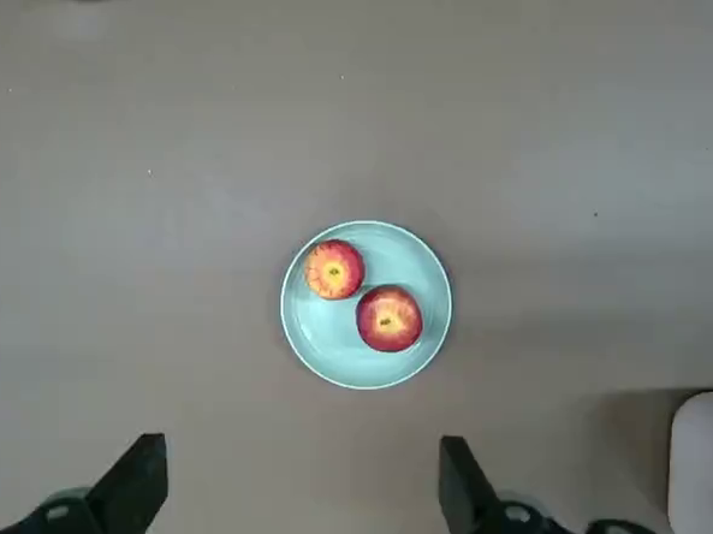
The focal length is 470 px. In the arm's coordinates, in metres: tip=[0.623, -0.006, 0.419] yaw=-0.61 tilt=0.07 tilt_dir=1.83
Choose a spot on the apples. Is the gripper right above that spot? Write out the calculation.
Apples: at (333, 270)
Where the gripper would land: (346, 305)
Gap right in the image ~ -0.012 m
Gap up in the image ~ 0.045 m
Image right, in the arm's axes = (cos(yaw), sin(yaw)) = (cos(-0.61), sin(-0.61)) = (0.820, -0.573)
Image up, in the arm's axes = (-sin(yaw), cos(yaw)) = (0.573, 0.820)
Move = gap right * image right + gap up * image up = -0.012 * (0.820, -0.573) + 0.045 * (0.573, 0.820) = (0.016, 0.044) m
Target = tip + move = (0.623, -0.006) + (0.016, 0.044) = (0.639, 0.038) m
Length of the move = sqrt(0.016**2 + 0.044**2) = 0.047 m
Lined up (within 0.02 m)? 0.047 >= 0.02, so no
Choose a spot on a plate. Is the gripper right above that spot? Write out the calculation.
Plate: at (406, 259)
Where the gripper would land: (346, 305)
Gap right in the image ~ 0.072 m
Gap up in the image ~ 0.056 m
Image right, in the arm's axes = (cos(yaw), sin(yaw)) = (cos(-0.61), sin(-0.61)) = (0.820, -0.573)
Image up, in the arm's axes = (-sin(yaw), cos(yaw)) = (0.573, 0.820)
Move = gap right * image right + gap up * image up = 0.072 * (0.820, -0.573) + 0.056 * (0.573, 0.820) = (0.091, 0.005) m
Target = tip + move = (0.623, -0.006) + (0.091, 0.005) = (0.714, -0.001) m
Length of the move = sqrt(0.091**2 + 0.005**2) = 0.091 m
Lined up (within 0.02 m)? 0.091 >= 0.02, so no
